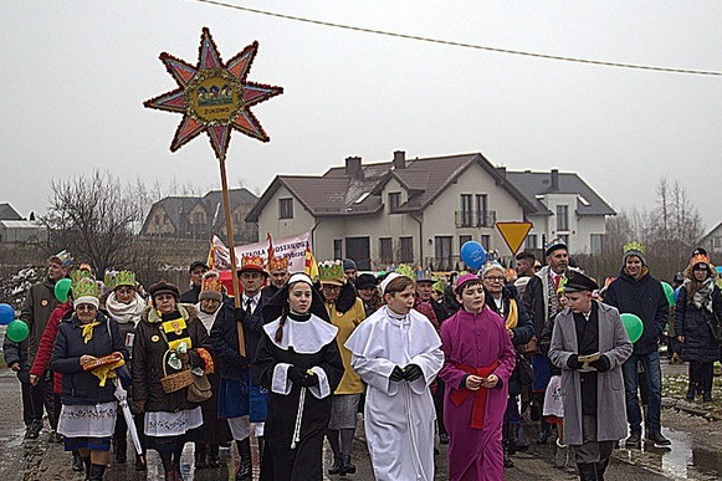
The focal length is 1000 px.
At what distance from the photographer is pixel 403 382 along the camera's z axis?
759 centimetres

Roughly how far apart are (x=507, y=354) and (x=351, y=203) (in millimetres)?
56447

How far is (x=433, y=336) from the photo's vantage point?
25.7 feet

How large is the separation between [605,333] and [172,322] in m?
3.83

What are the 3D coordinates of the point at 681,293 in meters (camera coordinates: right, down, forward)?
(4.26, 0.71, 13.24)

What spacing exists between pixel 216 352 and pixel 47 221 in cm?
2936

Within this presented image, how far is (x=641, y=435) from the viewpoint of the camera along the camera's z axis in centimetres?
1129

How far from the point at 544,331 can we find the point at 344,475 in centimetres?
277

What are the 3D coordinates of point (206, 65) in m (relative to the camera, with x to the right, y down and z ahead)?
(-1.64, -1.87, 10.75)

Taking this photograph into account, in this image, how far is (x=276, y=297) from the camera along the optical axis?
7.84 metres

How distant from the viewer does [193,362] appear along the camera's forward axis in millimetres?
9011

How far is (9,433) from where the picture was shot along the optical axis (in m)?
12.3

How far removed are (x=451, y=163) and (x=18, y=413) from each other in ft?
168

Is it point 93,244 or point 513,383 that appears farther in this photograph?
point 93,244

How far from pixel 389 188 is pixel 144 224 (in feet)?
64.5

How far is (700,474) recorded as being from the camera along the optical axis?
9.26 meters

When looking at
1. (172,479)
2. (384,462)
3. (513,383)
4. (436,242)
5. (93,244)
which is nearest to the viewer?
(384,462)

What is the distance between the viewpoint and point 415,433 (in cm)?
756

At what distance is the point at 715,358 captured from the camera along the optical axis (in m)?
13.2

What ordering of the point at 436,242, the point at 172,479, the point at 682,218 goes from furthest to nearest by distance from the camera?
the point at 682,218
the point at 436,242
the point at 172,479

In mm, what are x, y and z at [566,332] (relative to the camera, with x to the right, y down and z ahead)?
(1712, 768, 8332)

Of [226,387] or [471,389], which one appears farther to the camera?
[226,387]
